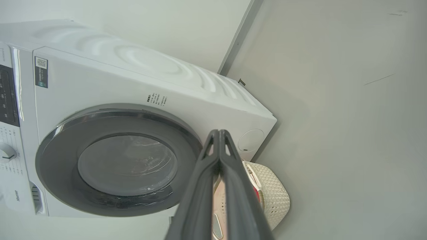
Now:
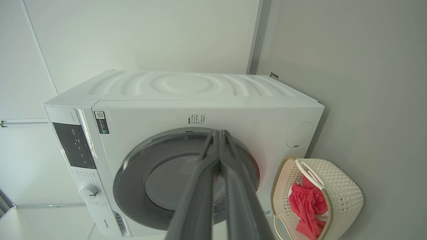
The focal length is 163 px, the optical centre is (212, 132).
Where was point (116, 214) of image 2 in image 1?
[33, 187]
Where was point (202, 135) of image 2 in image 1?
[160, 118]
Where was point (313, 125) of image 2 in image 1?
[264, 134]
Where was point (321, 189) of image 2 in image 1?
[258, 190]
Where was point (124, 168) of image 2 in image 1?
[56, 133]
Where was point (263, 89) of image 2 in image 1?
[229, 91]
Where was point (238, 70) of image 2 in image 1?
[209, 68]
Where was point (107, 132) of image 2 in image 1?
[45, 85]
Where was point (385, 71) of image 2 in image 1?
[328, 102]
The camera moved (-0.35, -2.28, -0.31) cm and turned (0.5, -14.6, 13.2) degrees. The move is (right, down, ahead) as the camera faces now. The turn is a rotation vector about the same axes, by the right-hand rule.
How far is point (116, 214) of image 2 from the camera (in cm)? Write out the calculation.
In image 1: (33, 187)
Lens distortion: too large to triangulate
Estimated depth ≈ 57.2 cm
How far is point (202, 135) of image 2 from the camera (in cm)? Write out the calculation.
In image 1: (160, 118)
Lens distortion: small
Corrected for the turn = (160, 118) rotated by (-0.5, 14.6, -13.2) degrees = (201, 127)
Disparity in y = 127 − 135 = -8 px, too small to triangulate
Estimated depth ≈ 43.2 cm
